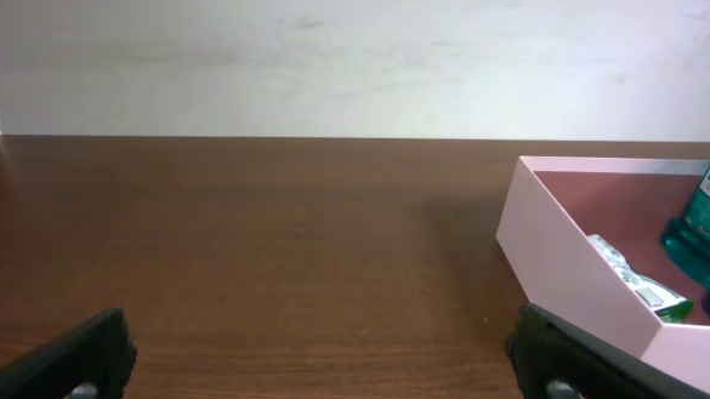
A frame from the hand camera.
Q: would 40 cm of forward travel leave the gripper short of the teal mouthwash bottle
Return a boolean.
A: false
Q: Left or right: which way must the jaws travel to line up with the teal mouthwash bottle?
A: right
